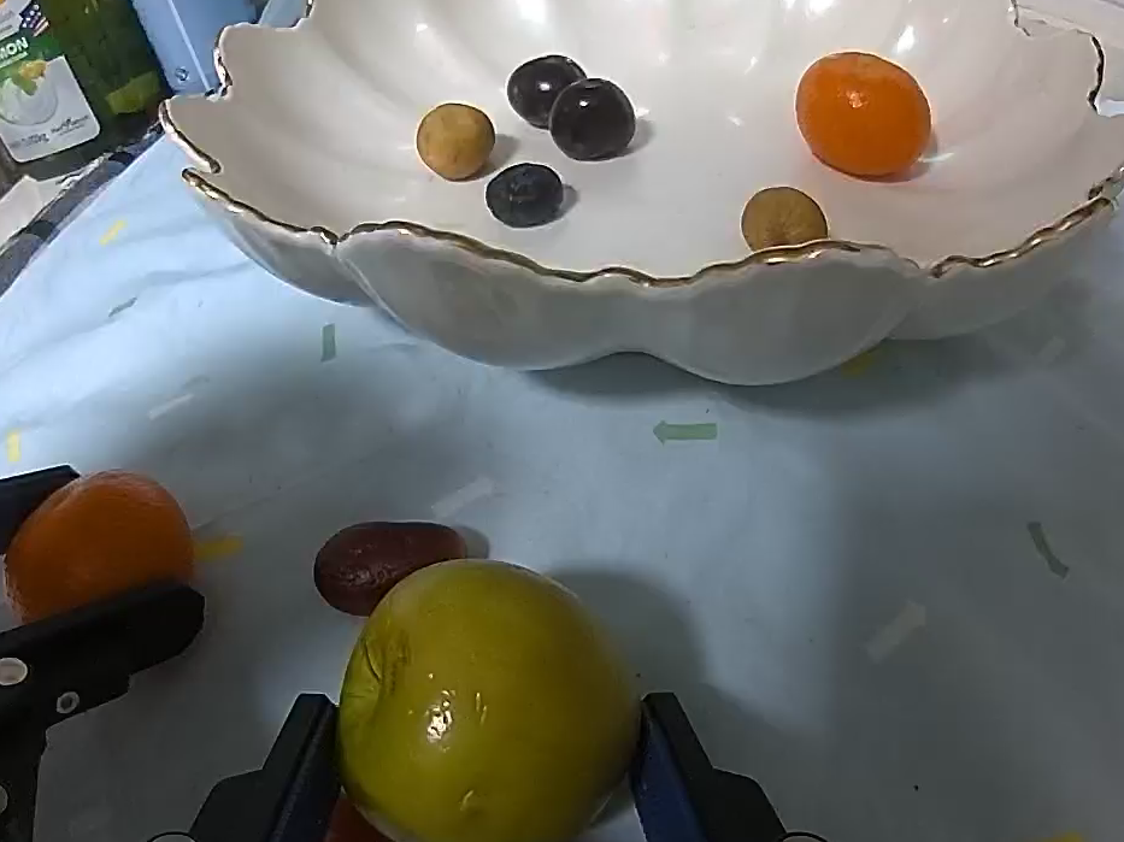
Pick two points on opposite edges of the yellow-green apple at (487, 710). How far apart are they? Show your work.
Actual span ≈ 4.4 cm
Opposite edges: (337, 710), (639, 710)
Span in the image = 639 − 337 = 302 px
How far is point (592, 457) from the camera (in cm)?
16.4
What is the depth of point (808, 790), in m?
0.115
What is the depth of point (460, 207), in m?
0.217
